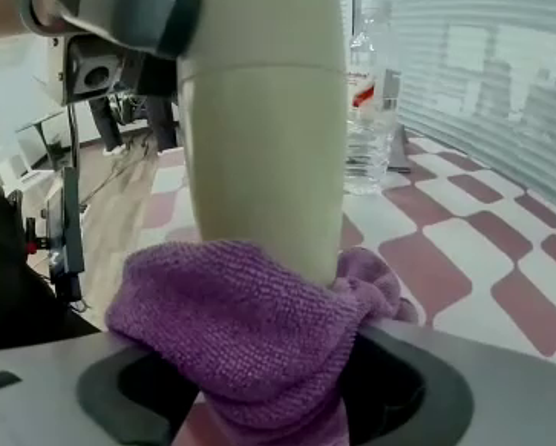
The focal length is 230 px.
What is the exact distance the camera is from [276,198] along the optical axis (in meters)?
0.08

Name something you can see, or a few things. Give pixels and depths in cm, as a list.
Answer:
- purple cloth (245, 339): 7.0 cm

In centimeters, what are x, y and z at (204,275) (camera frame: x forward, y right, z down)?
(7.1, -2.3, 1.7)

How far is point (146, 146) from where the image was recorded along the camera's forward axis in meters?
2.85

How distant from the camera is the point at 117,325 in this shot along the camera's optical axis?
0.07 metres

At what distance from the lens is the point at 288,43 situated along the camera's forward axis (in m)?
0.05

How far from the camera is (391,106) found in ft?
0.72

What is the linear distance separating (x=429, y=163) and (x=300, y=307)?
42.2 cm

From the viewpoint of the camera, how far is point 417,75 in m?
0.46

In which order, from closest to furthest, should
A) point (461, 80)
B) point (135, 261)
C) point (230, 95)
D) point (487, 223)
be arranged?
point (230, 95) → point (135, 261) → point (487, 223) → point (461, 80)

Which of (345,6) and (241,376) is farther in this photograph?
(345,6)

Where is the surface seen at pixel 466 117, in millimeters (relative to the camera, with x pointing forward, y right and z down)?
(390, 412, -219)

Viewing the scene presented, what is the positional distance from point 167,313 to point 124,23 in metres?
0.09

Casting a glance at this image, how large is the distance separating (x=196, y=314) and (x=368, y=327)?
0.06 m

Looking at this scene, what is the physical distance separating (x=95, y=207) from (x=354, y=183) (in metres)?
2.17

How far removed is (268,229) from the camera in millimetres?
78

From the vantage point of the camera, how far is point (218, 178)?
0.07m

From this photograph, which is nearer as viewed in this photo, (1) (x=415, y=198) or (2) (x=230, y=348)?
(2) (x=230, y=348)
